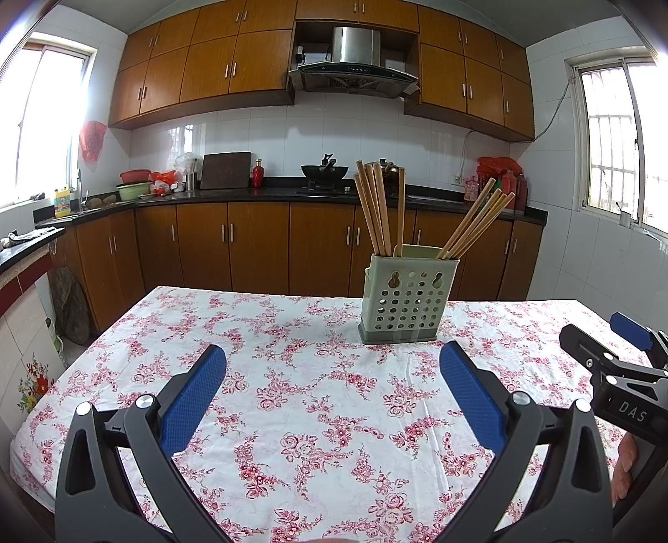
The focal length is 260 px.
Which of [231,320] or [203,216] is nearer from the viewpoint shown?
[231,320]

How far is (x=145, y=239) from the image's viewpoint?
1.440 meters

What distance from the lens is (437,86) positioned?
1.361 m

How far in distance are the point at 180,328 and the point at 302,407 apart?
9.92 inches

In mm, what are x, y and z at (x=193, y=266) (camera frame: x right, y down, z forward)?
(-923, -34, 1527)

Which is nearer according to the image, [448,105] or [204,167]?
[448,105]

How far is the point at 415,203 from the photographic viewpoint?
145.9 cm

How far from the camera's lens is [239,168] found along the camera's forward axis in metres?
1.804

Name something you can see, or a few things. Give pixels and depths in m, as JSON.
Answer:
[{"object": "floral tablecloth", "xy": [292, 418], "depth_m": 0.243}]

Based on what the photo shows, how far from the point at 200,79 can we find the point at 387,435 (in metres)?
2.105

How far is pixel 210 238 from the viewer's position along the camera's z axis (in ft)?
4.824

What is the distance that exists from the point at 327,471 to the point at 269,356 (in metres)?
0.188

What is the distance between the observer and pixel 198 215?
1.415 m

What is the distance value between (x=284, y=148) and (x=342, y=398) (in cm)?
194.5

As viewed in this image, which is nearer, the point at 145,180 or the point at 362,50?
the point at 362,50

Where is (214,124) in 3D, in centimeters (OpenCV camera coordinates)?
(-98.6, -121.7, 172.2)

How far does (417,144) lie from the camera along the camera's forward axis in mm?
1851

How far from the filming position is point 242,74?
128.4 centimetres
